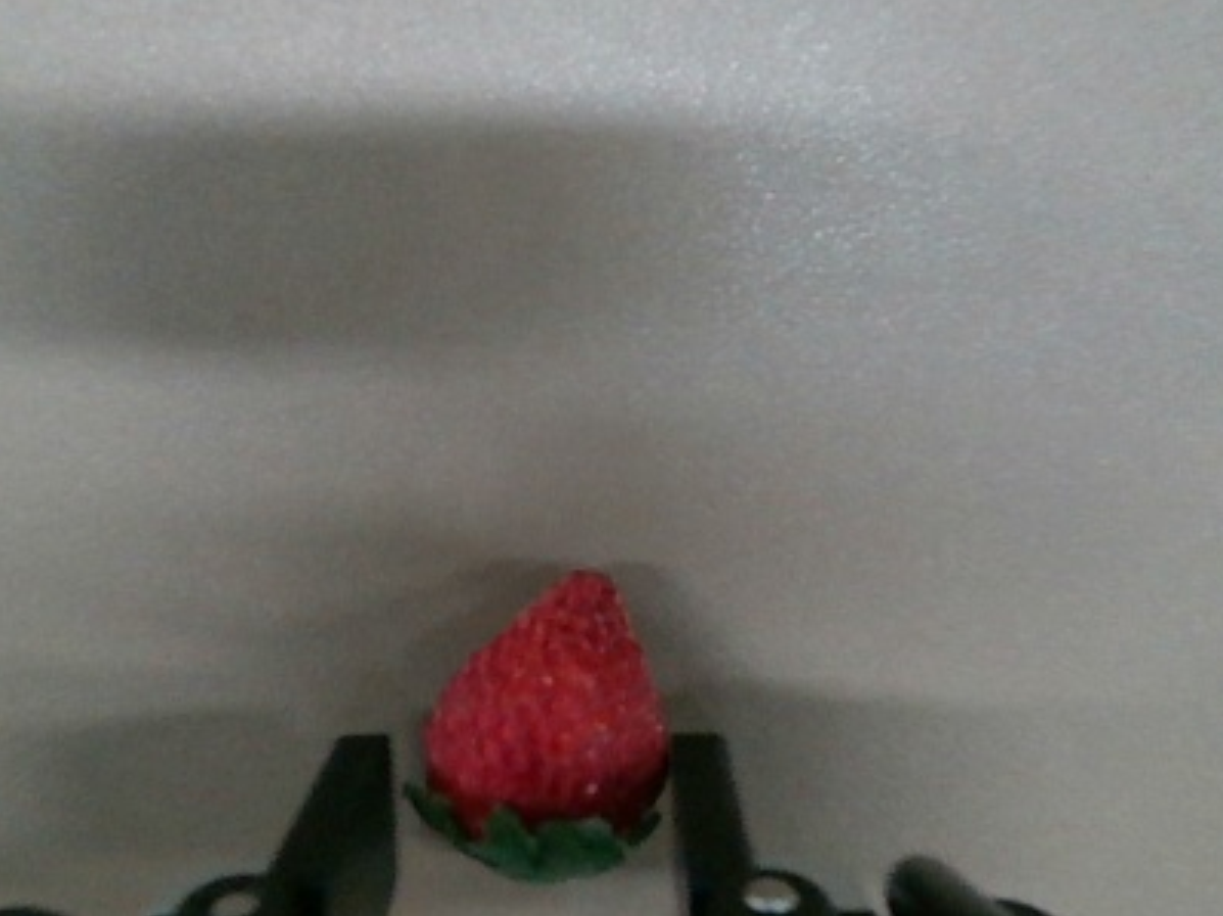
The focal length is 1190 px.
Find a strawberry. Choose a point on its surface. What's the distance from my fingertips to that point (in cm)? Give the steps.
Where the fingertips would meet: pixel (508, 794), depth ≈ 16.4 cm
Strawberry: pixel (550, 733), depth ≈ 14.3 cm
Forward = object depth - fingertip depth = 14.3 - 16.4 = -2.1 cm
Right of the fingertips ≈ 0.6 cm
Down from the fingertips ≈ -1.5 cm
Total distance = √(forward² + right² + down²) = √((-2.1)² + 0.6² + (-1.5)²) = 2.6 cm
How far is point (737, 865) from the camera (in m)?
0.12
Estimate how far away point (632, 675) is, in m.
0.15
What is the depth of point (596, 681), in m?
0.15
